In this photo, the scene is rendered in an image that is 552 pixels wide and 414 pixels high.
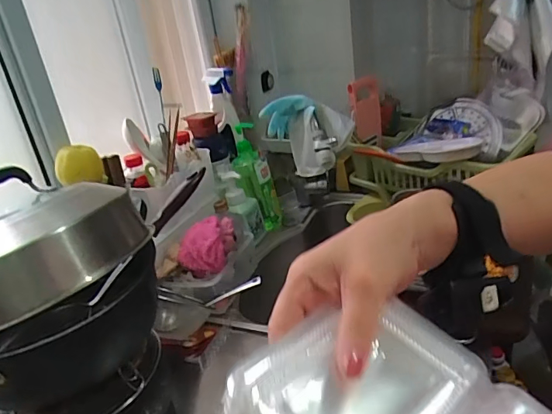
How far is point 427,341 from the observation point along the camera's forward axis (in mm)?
258

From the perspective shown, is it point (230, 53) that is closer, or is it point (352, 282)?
point (352, 282)

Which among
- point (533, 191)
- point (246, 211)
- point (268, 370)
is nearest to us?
point (268, 370)

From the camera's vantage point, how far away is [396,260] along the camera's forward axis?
270mm

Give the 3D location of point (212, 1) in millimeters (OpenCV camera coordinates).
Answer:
(-205, -666, 1475)

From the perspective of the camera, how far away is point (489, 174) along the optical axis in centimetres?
34.2

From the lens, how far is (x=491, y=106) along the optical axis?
110.4 centimetres

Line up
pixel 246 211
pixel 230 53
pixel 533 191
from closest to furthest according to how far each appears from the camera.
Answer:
pixel 533 191
pixel 246 211
pixel 230 53

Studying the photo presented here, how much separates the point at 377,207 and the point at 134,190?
0.62m

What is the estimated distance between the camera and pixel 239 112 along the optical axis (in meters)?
1.19

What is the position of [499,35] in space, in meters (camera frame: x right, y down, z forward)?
(0.518, -0.397, 1.018)

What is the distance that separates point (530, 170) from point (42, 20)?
1.10m

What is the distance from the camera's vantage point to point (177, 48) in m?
1.33

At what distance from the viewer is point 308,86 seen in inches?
51.78

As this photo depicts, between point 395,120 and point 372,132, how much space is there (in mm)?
78

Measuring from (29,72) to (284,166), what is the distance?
0.67 m

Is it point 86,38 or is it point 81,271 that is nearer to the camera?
point 81,271

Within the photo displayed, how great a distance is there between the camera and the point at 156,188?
2.965 feet

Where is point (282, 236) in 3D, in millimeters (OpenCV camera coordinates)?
(17, 73, 1097)

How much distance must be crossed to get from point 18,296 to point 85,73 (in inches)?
31.68

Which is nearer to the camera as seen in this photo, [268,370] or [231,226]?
[268,370]

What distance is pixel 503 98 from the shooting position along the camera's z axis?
3.514 ft

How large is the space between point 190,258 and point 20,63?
0.42 m
